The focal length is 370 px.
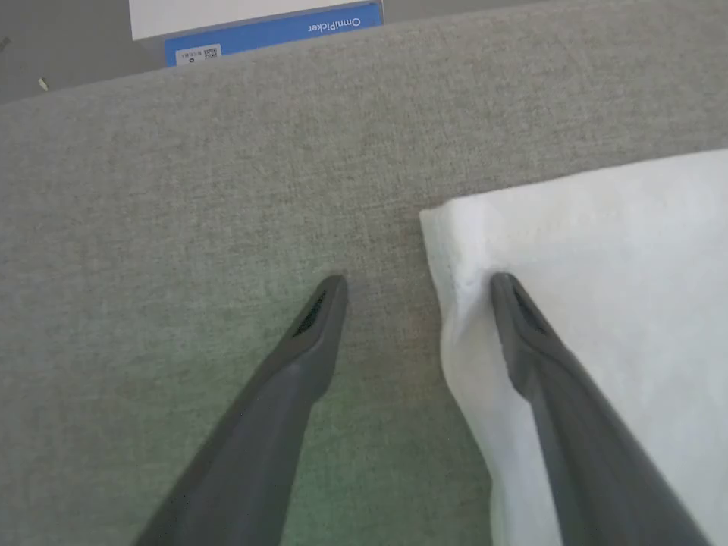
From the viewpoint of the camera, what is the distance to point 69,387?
0.128 m

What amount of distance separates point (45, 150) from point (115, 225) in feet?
0.119

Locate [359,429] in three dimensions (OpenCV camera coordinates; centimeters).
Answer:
(-0.1, 4.9, 12.0)

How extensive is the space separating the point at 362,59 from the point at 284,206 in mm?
57

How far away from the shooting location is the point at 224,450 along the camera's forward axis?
0.217ft

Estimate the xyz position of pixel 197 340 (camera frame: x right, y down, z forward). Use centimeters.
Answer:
(-5.2, 2.1, 12.5)

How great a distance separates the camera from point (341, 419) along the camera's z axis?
0.121m

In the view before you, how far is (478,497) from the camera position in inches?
4.58

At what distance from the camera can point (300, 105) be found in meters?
0.126

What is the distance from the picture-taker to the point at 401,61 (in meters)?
0.124

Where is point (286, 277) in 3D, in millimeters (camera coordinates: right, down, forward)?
(-25, 1, 123)

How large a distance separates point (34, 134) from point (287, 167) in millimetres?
87

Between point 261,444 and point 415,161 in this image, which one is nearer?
point 261,444

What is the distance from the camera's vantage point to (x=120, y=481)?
125 millimetres

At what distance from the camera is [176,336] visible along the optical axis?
0.126 m

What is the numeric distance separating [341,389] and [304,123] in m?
0.088

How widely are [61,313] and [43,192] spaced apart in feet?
0.134

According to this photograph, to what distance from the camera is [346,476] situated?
12.0cm

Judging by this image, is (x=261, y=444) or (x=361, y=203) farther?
(x=361, y=203)

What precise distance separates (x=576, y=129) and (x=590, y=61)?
0.084 feet

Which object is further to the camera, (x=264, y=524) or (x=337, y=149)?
(x=337, y=149)
